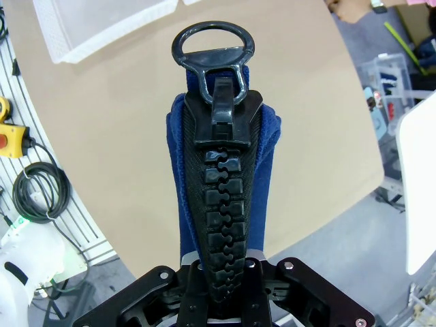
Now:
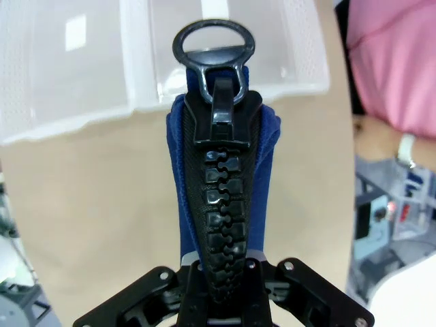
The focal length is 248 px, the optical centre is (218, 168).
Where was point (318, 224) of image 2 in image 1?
[330, 69]
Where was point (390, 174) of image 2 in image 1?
[364, 79]
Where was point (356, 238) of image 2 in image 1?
hidden
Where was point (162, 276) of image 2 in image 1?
on the gripper
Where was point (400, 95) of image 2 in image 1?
out of view
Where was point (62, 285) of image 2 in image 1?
[130, 218]
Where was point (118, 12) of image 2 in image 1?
out of view
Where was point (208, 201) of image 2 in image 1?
moved
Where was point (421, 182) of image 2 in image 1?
[395, 79]
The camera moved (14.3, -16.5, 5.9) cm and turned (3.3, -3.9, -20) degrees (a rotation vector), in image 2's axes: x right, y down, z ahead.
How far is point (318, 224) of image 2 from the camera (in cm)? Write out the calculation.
Match in image 1: (330, 69)
Lens distortion: too large to triangulate
Depth ≈ 35.8 cm
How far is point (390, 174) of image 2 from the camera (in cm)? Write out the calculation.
Match in image 1: (364, 79)
Lens distortion: too large to triangulate
Depth ≈ 128.6 cm
